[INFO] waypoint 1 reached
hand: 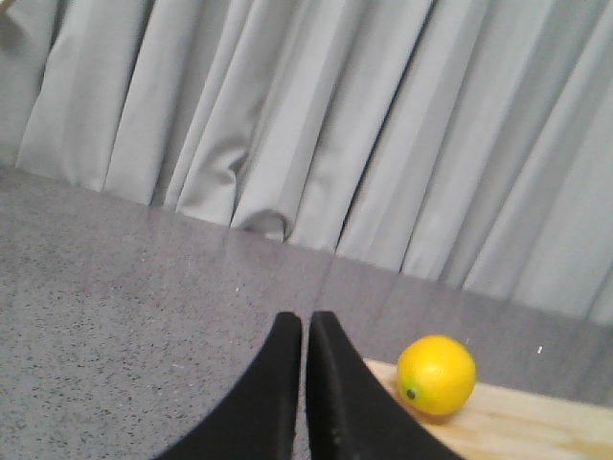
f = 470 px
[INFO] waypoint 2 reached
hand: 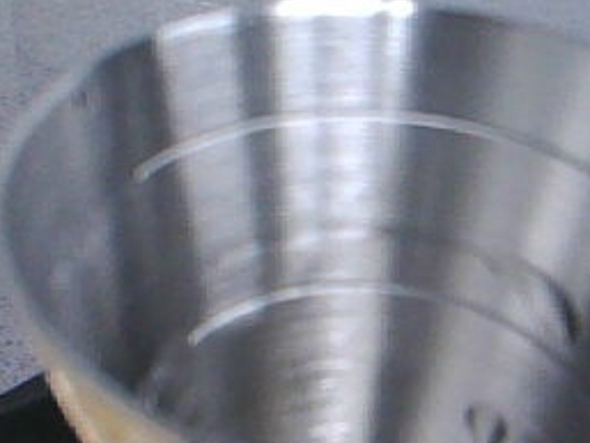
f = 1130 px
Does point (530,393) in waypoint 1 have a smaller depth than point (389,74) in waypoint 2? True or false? False
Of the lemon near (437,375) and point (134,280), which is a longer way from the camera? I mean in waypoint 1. Point (134,280)
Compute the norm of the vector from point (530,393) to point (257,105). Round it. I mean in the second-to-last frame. About 0.54 m
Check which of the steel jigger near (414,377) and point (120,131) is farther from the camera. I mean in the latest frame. The steel jigger near (414,377)
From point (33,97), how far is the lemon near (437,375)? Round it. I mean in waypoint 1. About 0.65 m
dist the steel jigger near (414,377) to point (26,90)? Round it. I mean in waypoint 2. About 0.49 m
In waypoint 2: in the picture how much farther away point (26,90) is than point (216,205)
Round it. About 0.48 m
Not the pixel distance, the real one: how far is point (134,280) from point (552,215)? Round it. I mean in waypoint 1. About 0.70 m
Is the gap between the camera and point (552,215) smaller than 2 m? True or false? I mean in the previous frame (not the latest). True
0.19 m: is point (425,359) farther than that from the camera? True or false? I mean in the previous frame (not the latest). True
